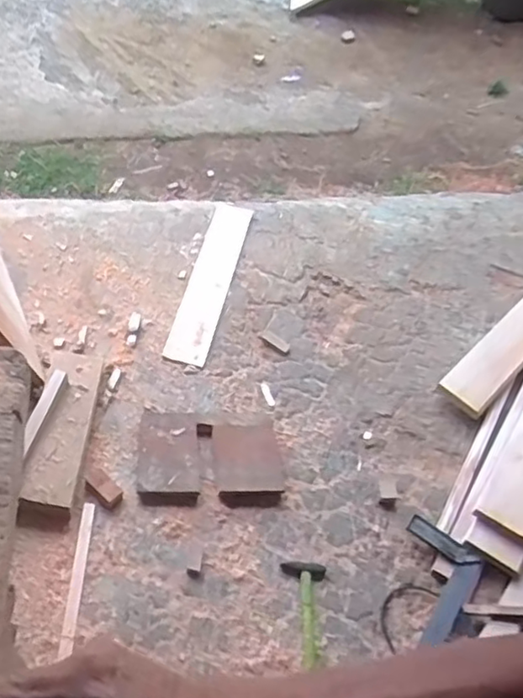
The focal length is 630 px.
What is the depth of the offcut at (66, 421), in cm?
141.7
